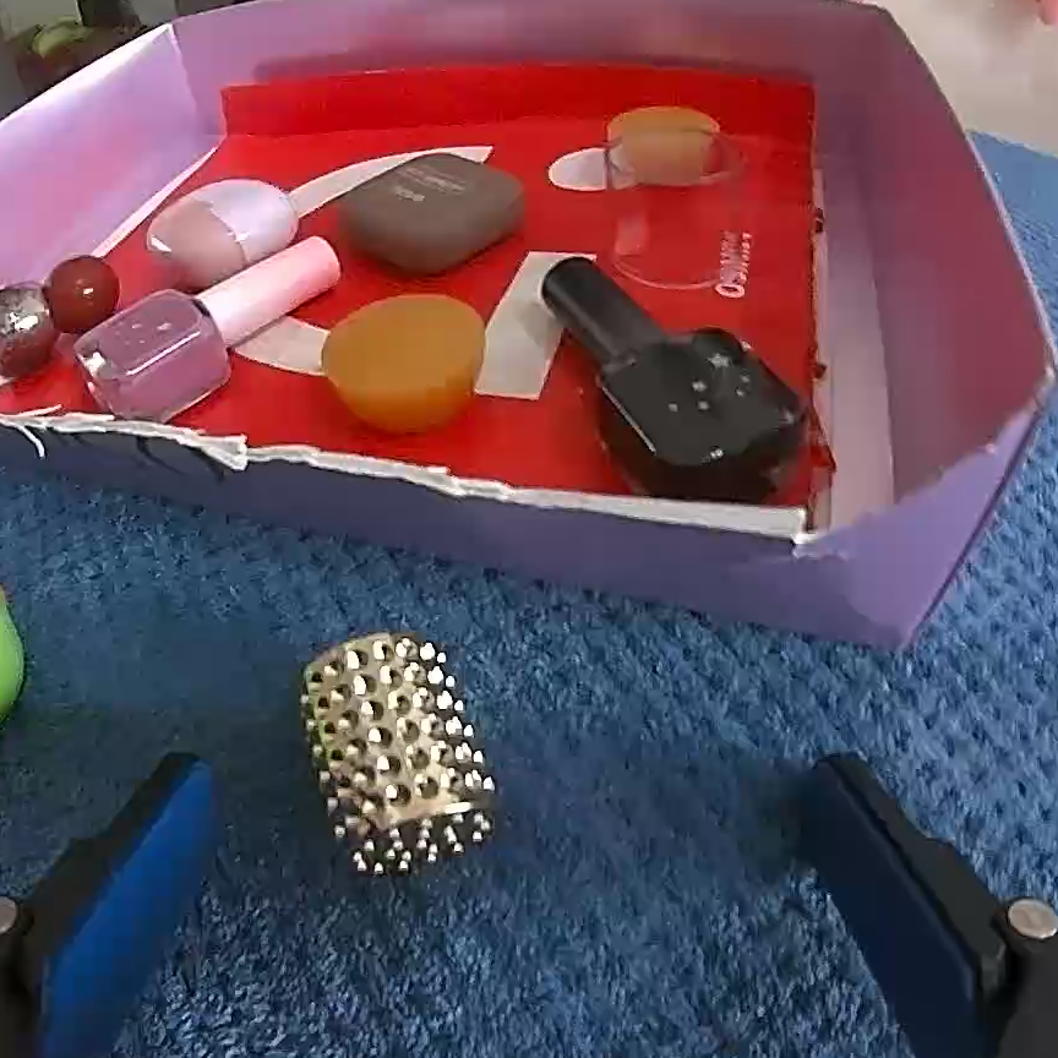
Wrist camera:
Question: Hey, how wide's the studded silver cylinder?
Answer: 2.5 cm

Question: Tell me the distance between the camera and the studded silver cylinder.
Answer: 10.3 cm

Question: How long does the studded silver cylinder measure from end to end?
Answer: 3.6 cm

